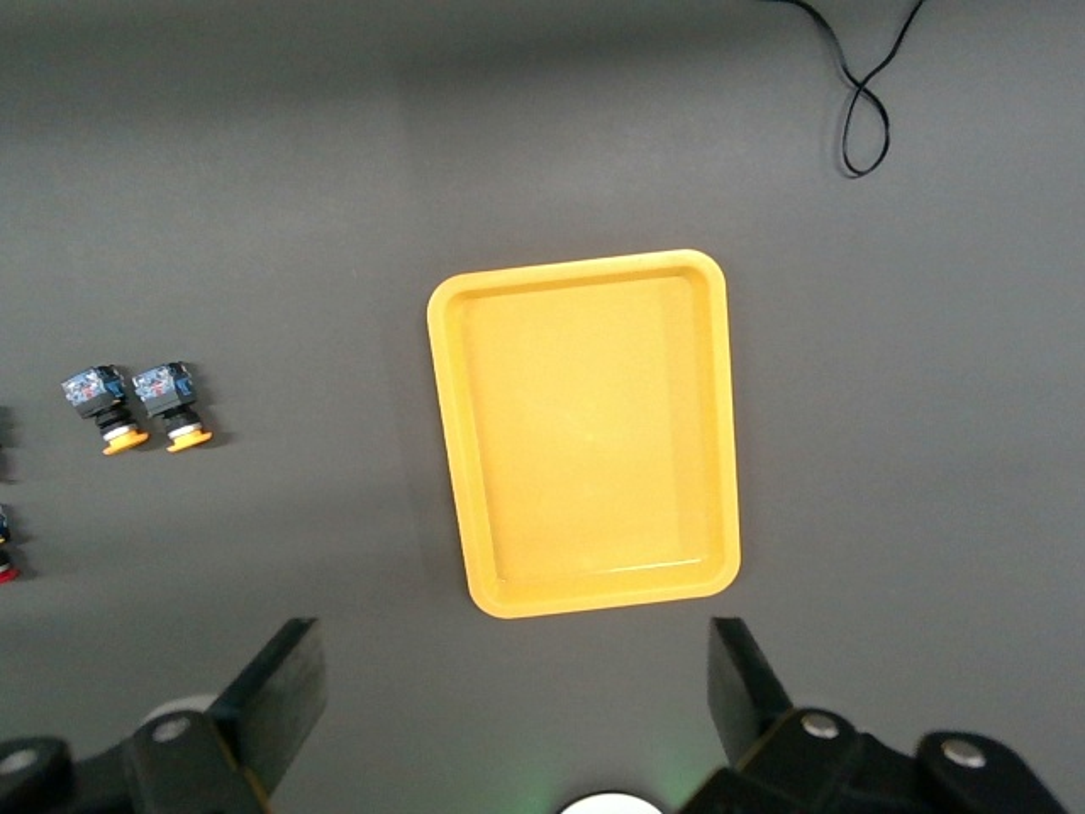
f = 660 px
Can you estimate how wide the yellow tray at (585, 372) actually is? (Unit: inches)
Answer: 10.5 inches
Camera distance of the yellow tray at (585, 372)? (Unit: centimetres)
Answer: 62.2 centimetres
